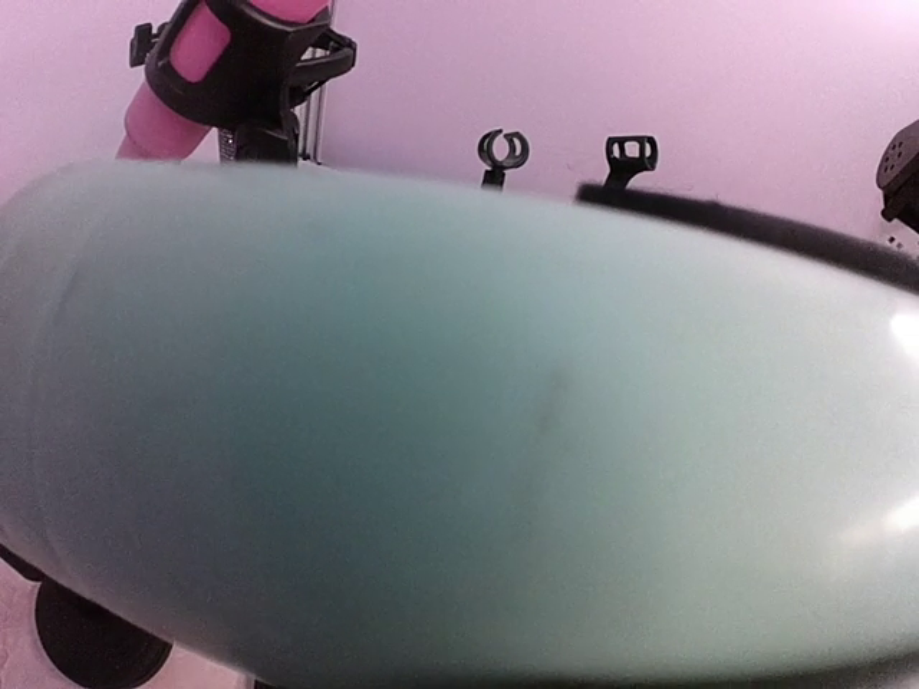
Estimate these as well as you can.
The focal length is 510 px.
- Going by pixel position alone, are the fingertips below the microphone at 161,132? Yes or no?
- yes
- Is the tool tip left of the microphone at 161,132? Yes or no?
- no
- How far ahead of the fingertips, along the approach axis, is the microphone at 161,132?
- 0.092m
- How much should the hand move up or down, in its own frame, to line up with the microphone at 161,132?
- up by 0.090m
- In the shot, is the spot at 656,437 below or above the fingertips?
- above
